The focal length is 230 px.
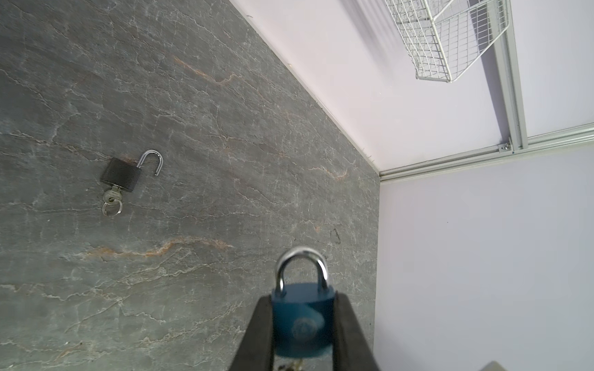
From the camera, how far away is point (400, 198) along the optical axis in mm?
805

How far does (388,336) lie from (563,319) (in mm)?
362

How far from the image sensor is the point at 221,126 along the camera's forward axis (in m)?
0.391

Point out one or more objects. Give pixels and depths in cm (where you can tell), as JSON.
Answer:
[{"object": "black padlock", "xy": [121, 174], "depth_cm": 27.0}, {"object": "split ring", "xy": [112, 208]}, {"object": "table", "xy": [178, 118], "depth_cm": 33.9}, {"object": "blue padlock", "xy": [302, 318], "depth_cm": 8.1}]

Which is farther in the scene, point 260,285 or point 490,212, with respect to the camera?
point 490,212

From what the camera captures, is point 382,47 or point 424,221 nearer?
point 382,47

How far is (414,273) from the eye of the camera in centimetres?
67.6

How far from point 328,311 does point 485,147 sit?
2.724 ft

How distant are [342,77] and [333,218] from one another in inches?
13.34

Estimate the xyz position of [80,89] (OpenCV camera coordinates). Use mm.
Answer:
(-248, -103, 263)

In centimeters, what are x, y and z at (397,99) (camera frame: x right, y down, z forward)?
(26.9, -21.4, 61.2)

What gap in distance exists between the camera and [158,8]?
1.120 ft

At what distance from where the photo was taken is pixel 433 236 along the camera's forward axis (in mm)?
695

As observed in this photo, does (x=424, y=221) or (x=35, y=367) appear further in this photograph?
(x=424, y=221)

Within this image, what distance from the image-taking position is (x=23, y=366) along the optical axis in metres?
0.208

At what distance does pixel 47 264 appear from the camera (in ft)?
0.742

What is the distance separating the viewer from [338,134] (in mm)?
677

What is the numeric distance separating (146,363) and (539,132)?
92.5 cm
